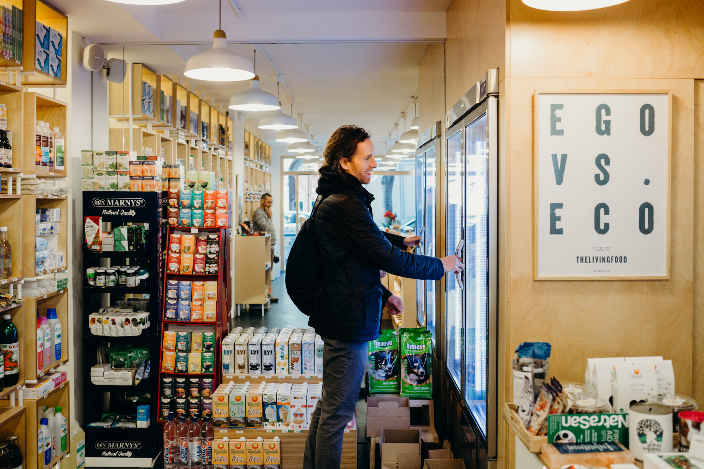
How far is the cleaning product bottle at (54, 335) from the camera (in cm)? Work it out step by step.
Endpoints: (52, 308), (58, 361)
Real size ~ 33.2 cm
Size in pixels = sqrt((58 - 52)**2 + (361 - 308)**2) = 53 px
Focal length ~ 520 px
Distance = focal length * real size / size in pixels = 520 * 33.2 / 53 = 325.7 cm
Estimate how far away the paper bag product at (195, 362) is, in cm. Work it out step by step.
Endpoints: (194, 352), (194, 373)
Real size ~ 15.4 cm
Size in pixels = 373 - 352 = 21 px
Distance = focal length * real size / size in pixels = 520 * 15.4 / 21 = 381.3 cm
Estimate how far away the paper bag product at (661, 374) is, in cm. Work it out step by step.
Endpoints: (634, 363), (672, 363)
Real size ~ 12.1 cm
Size in pixels = 672 - 634 = 38 px
Distance = focal length * real size / size in pixels = 520 * 12.1 / 38 = 165.6 cm
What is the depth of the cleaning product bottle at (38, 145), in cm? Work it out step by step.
Endpoints: (37, 120), (39, 165)
Real size ~ 25.8 cm
Size in pixels = sqrt((39 - 37)**2 + (165 - 120)**2) = 45 px
Distance = focal length * real size / size in pixels = 520 * 25.8 / 45 = 298.1 cm
